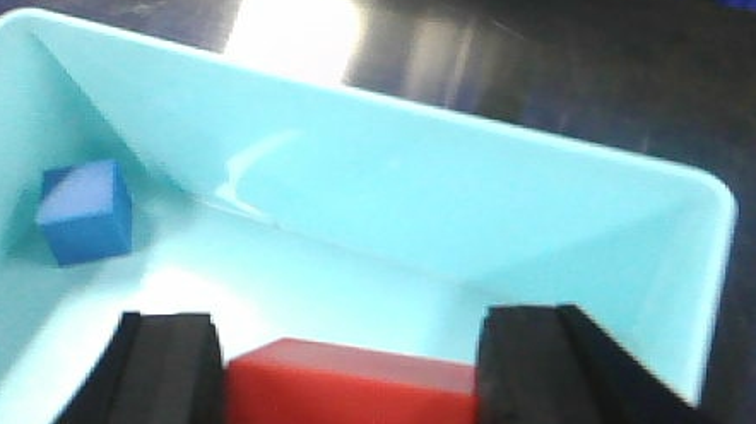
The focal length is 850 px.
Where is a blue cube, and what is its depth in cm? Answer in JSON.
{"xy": [84, 214], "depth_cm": 38.7}
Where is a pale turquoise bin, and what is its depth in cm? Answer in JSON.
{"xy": [305, 211], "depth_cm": 40.7}
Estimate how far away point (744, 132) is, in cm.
45.3
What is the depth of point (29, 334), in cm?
38.9
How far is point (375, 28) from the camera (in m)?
0.545
